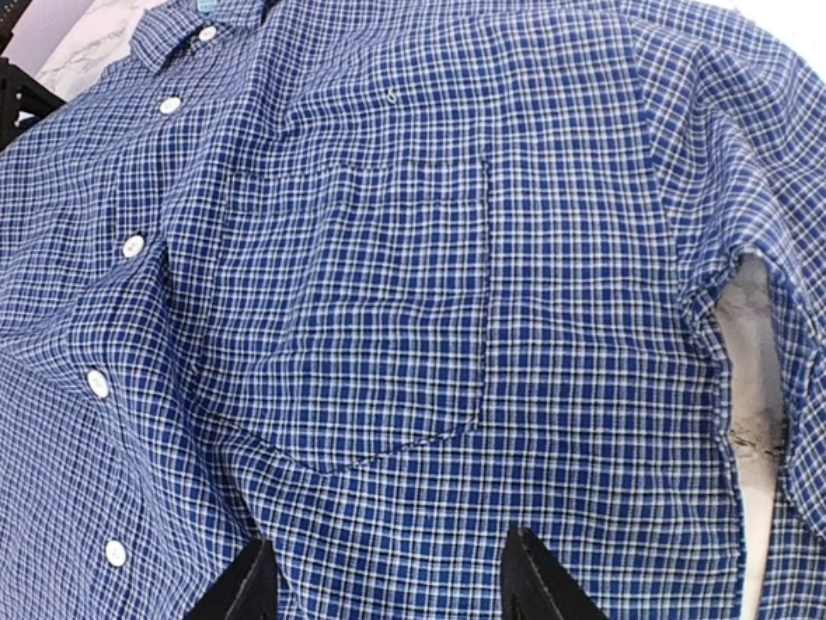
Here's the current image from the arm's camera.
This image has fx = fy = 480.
What's the remaining forward stroke to the white button @ [98, 383]?
Answer: Roughly 9.4cm
Where's the garment @ [351, 284] relative to the claw, left or right?
Answer: Left
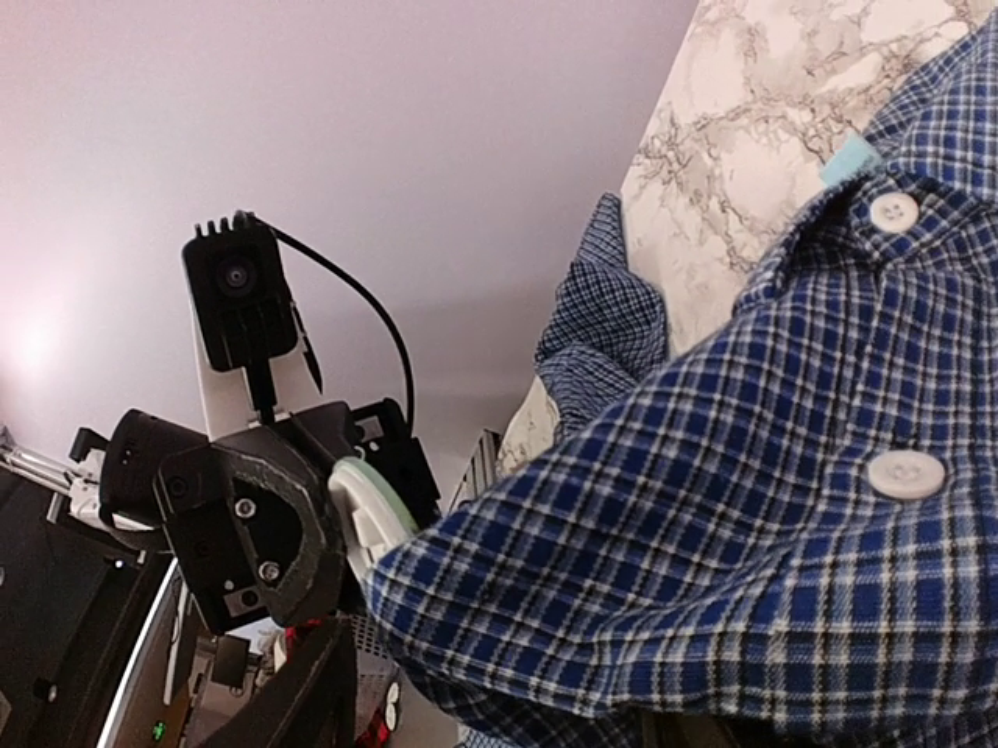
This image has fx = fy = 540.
Where's the garment @ [702, 557] relative to the claw, left or right?
Answer: Right
